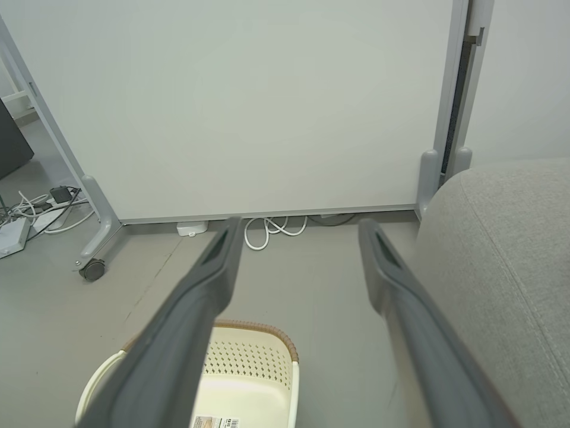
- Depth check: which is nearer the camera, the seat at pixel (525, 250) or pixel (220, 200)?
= seat at pixel (525, 250)
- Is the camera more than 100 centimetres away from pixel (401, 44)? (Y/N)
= N.
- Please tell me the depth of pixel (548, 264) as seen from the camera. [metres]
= 0.249
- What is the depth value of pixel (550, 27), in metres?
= 0.506
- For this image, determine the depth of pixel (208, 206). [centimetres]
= 88.6
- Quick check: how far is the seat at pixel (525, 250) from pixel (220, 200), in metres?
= 0.740
